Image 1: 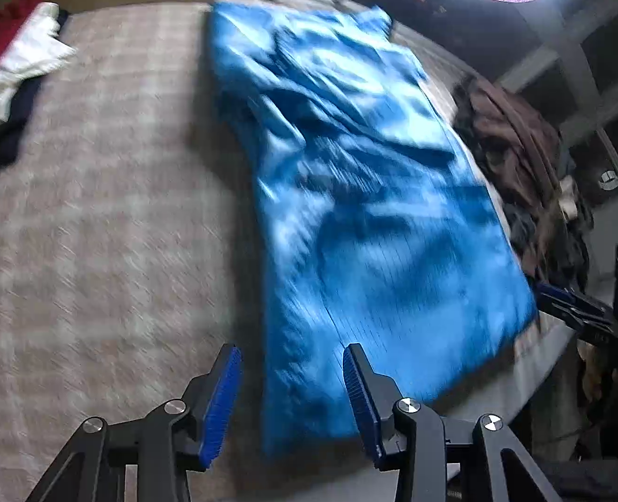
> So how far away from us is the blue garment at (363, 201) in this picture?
Around 21.3 cm
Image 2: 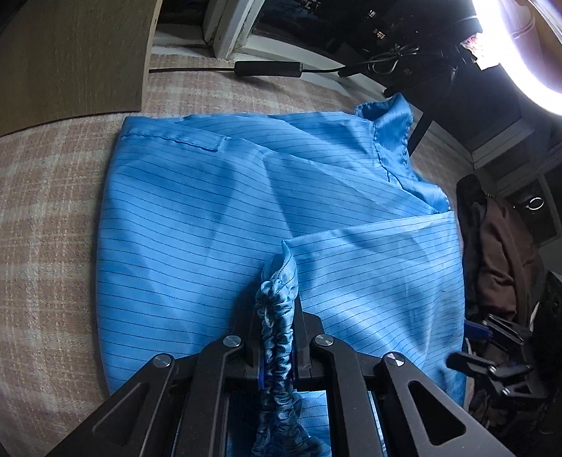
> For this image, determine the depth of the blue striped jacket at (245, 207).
Around 13.5 cm
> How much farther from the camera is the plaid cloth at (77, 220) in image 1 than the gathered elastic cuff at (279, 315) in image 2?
6.7 cm
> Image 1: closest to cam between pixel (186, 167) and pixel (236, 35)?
Pixel (186, 167)
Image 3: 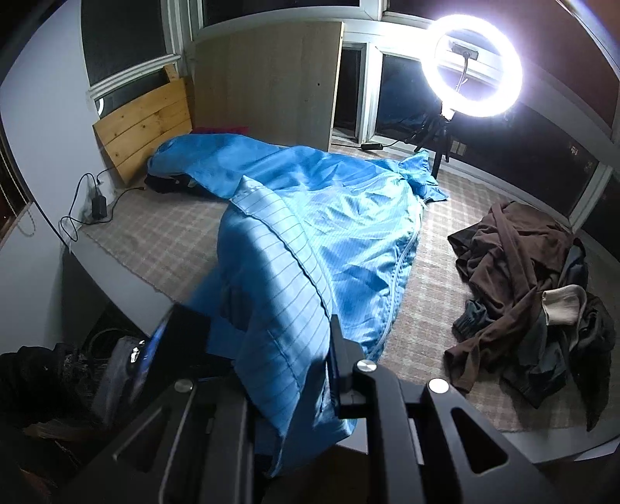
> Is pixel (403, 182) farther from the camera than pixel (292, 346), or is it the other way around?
Pixel (403, 182)
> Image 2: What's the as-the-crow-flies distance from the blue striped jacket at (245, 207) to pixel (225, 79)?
Around 18.4 cm
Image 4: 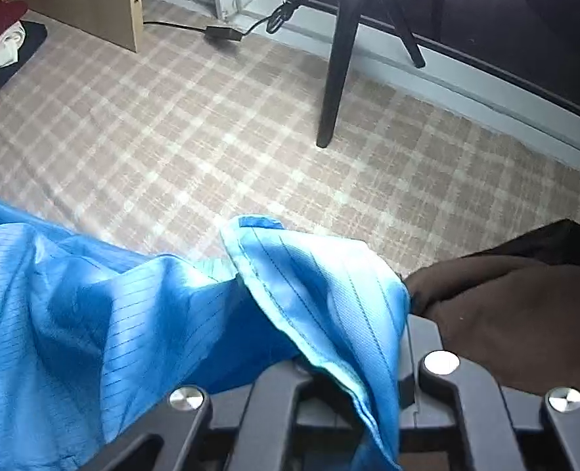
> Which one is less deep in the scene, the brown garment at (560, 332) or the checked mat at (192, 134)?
The brown garment
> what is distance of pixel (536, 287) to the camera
Around 23.9 cm
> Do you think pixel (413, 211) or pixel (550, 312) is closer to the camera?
Pixel (550, 312)
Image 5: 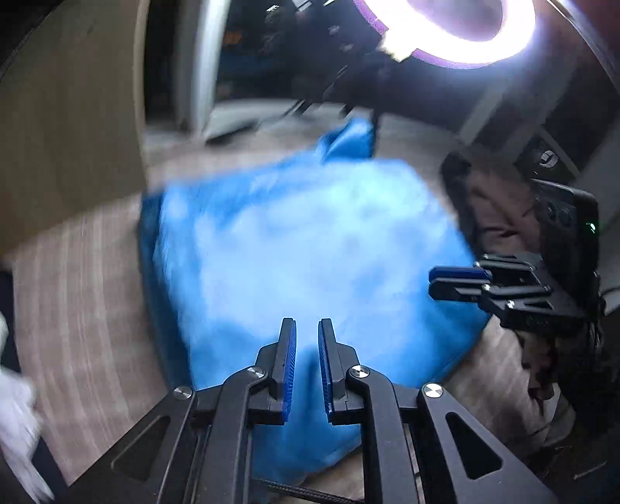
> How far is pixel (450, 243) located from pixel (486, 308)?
Around 11.1 cm
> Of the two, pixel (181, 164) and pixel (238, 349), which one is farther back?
Pixel (181, 164)
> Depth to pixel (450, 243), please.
Around 22.7 cm
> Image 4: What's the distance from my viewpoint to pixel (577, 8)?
Around 28.7 cm
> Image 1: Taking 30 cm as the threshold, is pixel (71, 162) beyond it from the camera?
No
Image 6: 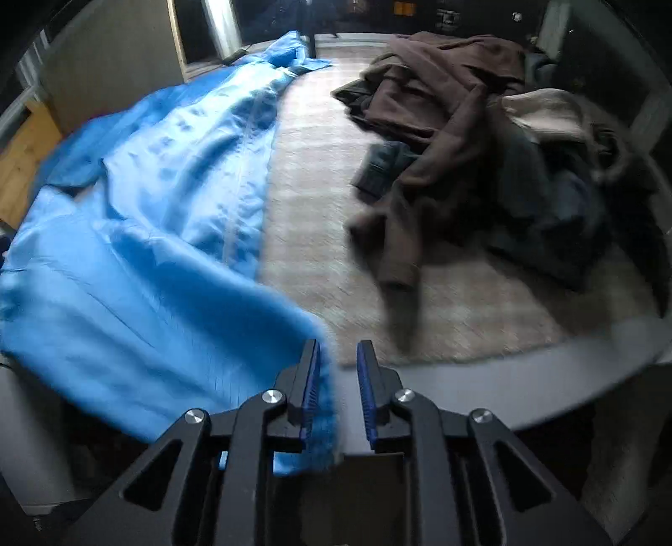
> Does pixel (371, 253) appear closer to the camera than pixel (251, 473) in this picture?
No
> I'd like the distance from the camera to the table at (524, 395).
Around 13.6 cm
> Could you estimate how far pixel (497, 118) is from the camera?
Around 15.4 cm
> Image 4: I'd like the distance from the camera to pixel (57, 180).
Around 42.8 cm
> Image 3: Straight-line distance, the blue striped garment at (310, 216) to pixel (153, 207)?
Around 43.4 cm
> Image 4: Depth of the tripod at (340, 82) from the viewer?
Around 37.1 cm
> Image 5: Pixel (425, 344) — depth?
Around 16.4 cm
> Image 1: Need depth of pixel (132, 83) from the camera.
Around 21.1 cm
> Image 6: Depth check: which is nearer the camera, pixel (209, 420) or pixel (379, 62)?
Pixel (209, 420)
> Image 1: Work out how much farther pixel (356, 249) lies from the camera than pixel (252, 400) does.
Around 3.4 cm
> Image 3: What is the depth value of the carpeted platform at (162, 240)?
Around 45.2 cm
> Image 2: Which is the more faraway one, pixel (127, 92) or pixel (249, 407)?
Pixel (127, 92)
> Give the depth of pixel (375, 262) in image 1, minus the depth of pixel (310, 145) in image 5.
-15.9 cm
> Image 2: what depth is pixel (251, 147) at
Around 14.8 cm
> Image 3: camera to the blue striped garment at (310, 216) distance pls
Around 43.0 cm
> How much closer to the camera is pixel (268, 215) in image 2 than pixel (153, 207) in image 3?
39.1 cm
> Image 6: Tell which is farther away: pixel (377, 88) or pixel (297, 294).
Pixel (377, 88)
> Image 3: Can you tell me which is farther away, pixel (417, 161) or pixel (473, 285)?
Pixel (417, 161)
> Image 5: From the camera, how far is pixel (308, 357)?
Around 13.7 cm
